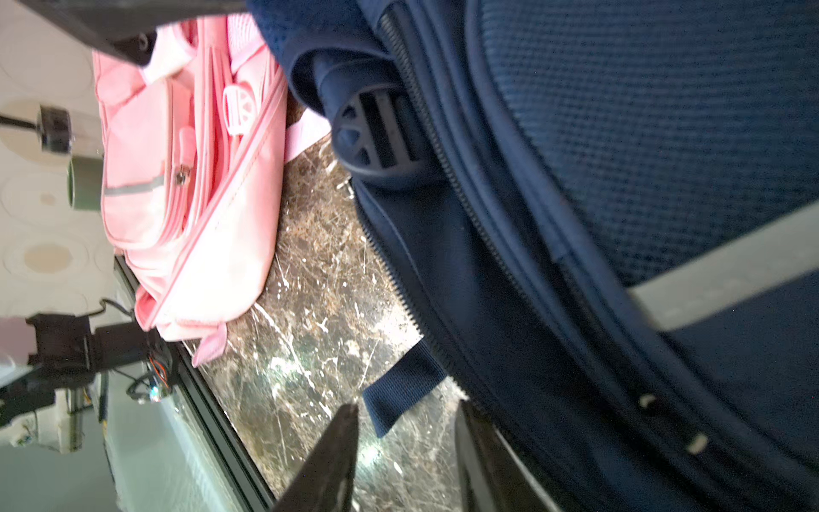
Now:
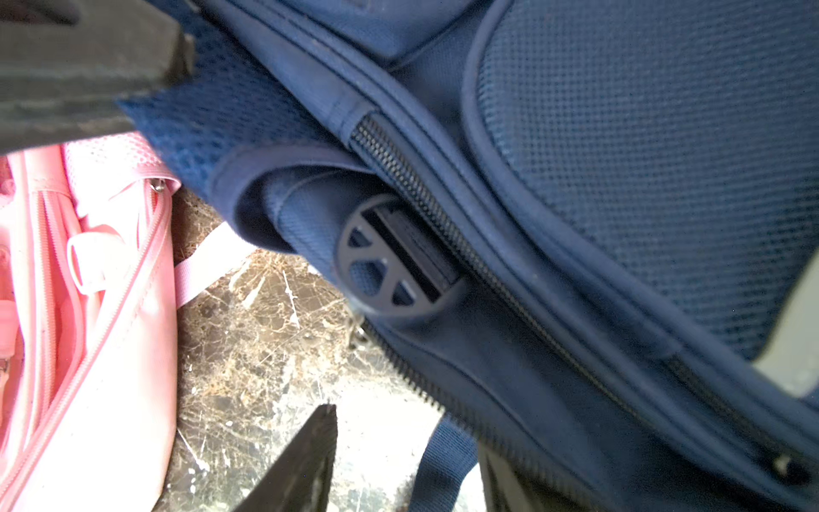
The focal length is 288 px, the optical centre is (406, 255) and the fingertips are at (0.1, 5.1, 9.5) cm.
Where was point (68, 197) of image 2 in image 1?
[227, 55]
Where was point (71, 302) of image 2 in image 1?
[223, 138]
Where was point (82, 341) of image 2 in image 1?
[226, 169]
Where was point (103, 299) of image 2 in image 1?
[241, 141]
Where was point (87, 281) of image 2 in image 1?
[232, 123]
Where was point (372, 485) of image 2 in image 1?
[385, 341]
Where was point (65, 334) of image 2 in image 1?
[219, 162]
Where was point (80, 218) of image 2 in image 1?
[233, 74]
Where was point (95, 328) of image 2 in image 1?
[233, 161]
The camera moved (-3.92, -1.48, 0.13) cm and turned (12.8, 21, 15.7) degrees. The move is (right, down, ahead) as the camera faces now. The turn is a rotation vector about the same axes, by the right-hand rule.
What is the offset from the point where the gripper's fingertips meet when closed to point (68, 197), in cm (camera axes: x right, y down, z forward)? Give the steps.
Same point in image 1: (227, 55)
Lens distortion: small
Corrected for the turn = (227, 55) rotated by (-12.8, -21, -15.7) degrees = (8, 163)
Shift in x = 8 − 68 = -60 px
Pixels from centre = 8 − 406 = -398 px
Depth = (focal length × move right − pixels from centre × move ahead) / shift = (288 × (-3.92) − (-398) × 0.13) / (-60) = (-1128.96 − (-51.74)) / (-60) = -1077.22 / (-60) = 18.0 cm
Right of the camera ≈ -21.3 cm
Down from the camera ≈ -3.4 cm
From the fingertips = (right, down, depth) − fingertips = (-21.3, -3.4, 18.0) − (0.1, 5.1, 9.5) = (-21.4, -8.5, 8.5) cm
Between the fingers? no
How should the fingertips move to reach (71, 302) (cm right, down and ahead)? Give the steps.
Same point in image 1: (223, 138)
Lens distortion: small
Corrected for the turn = (223, 138) rotated by (-12.8, -21, -15.7) degrees = (9, 264)
Shift in x = 9 − 71 = -62 px
Pixels from centre = 9 − 406 = -397 px
Depth = (focal length × move right − pixels from centre × move ahead) / shift = (288 × (-3.92) − (-397) × 0.13) / (-62) = (-1128.96 − (-51.61)) / (-62) = -1077.35 / (-62) = 17.4 cm
Right of the camera ≈ -20.4 cm
Down from the camera ≈ 2.6 cm
From the fingertips = (right, down, depth) − fingertips = (-20.4, 2.6, 17.4) − (0.1, 5.1, 9.5) = (-20.5, -2.5, 7.9) cm
Between the fingers? no
